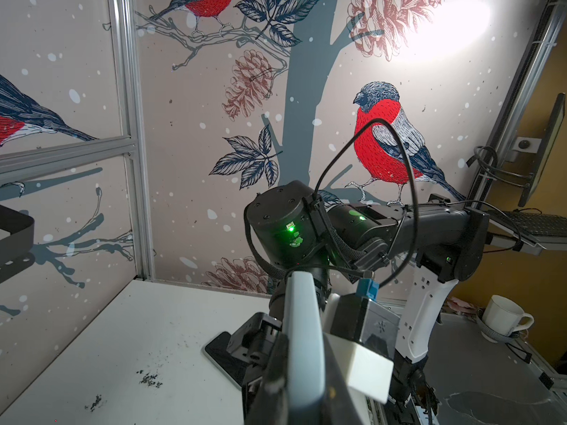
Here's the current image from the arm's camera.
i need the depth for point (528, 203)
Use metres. 0.707 metres
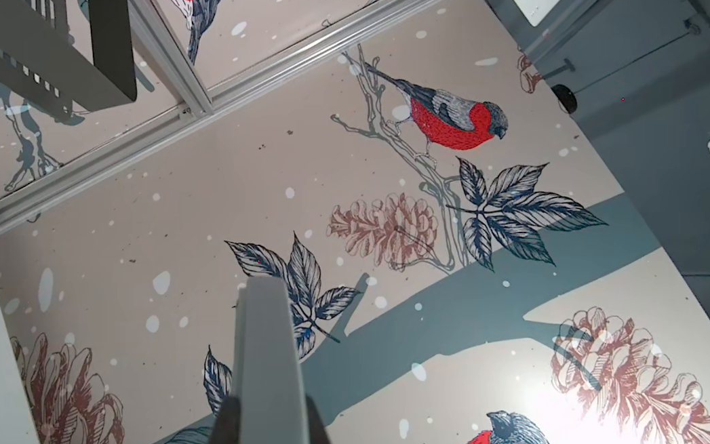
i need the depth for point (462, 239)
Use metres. 0.763 metres
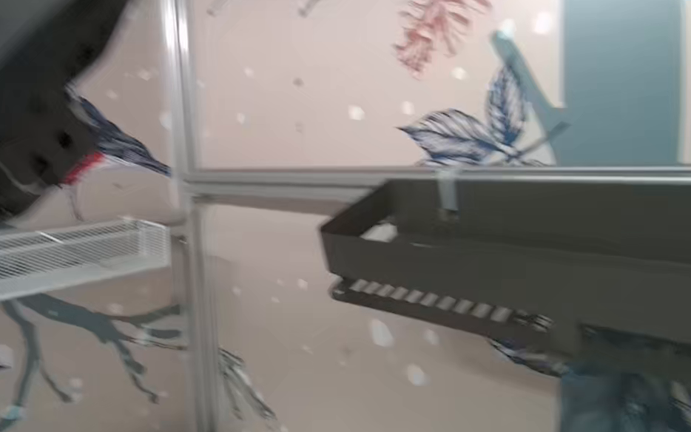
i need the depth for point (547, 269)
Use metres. 0.304 metres
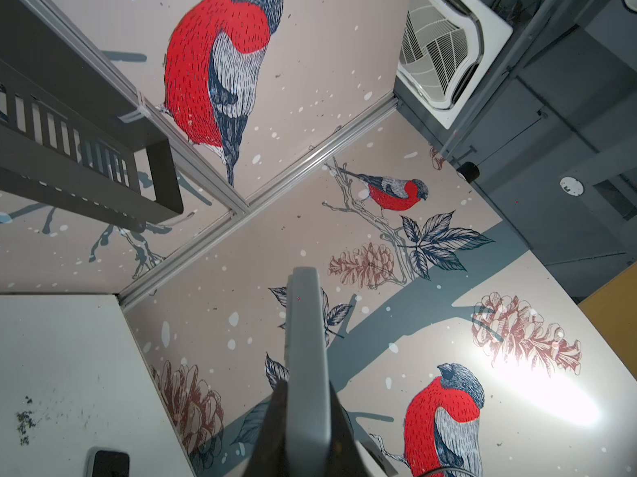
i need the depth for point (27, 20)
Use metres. 0.207 metres
